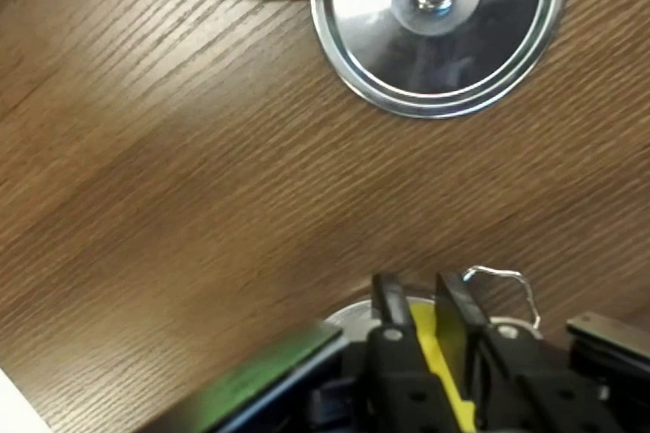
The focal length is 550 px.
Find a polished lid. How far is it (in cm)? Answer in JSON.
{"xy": [441, 52], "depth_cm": 21.9}
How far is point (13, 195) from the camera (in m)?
0.262
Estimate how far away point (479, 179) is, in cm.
23.0
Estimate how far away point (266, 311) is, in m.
0.258
